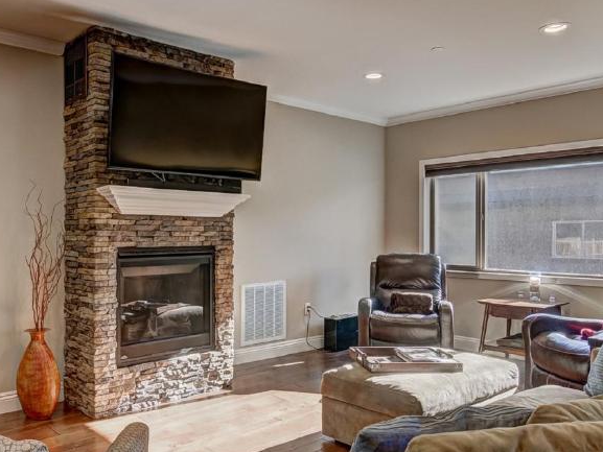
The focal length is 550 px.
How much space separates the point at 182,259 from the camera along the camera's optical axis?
3882mm

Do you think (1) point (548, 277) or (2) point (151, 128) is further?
(1) point (548, 277)

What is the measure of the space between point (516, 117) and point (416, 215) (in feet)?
4.58

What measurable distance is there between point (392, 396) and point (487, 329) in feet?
9.63

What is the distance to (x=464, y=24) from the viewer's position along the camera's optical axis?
137 inches

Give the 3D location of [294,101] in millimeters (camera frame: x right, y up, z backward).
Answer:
(-86, 1193, -5287)

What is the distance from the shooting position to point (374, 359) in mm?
3135

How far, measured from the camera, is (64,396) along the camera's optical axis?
3636 millimetres

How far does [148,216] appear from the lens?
367cm

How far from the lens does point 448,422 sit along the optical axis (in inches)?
49.3

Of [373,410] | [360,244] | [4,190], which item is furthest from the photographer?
[360,244]

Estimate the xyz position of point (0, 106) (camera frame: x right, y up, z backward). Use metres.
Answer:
(-1.96, 0.78, -3.41)

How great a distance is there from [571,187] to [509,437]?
4.61 metres

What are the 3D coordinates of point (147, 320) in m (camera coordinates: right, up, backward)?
(-1.08, -0.67, -3.73)

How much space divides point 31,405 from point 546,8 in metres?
3.87

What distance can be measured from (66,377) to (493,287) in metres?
3.97

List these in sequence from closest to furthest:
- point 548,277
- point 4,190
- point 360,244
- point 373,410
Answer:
point 373,410, point 4,190, point 548,277, point 360,244

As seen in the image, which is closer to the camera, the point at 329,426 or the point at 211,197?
the point at 329,426

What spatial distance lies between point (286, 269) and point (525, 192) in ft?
7.79

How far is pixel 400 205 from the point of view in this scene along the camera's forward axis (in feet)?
20.4

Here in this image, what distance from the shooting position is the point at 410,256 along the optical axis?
5.22 m

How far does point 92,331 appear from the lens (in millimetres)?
3379

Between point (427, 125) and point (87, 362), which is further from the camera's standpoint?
point (427, 125)
